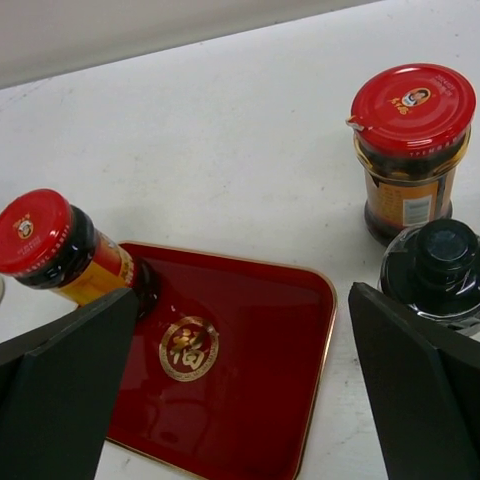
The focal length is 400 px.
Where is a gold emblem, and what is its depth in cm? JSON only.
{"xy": [189, 345], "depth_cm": 33.7}
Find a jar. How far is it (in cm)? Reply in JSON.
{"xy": [411, 112], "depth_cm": 21.4}
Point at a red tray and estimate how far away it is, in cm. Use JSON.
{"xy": [216, 399], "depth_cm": 30.9}
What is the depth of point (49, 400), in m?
0.09
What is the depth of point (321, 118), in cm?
41.2
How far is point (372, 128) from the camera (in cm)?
21.7
